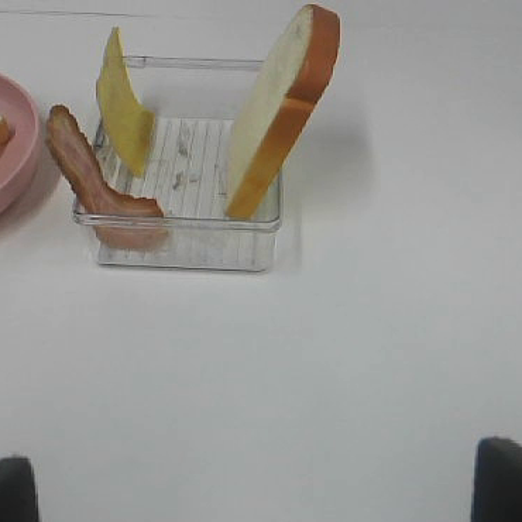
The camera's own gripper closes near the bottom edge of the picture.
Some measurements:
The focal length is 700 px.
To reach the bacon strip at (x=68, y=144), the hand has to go left.
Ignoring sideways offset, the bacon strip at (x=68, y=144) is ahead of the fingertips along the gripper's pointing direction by 34.6 cm.
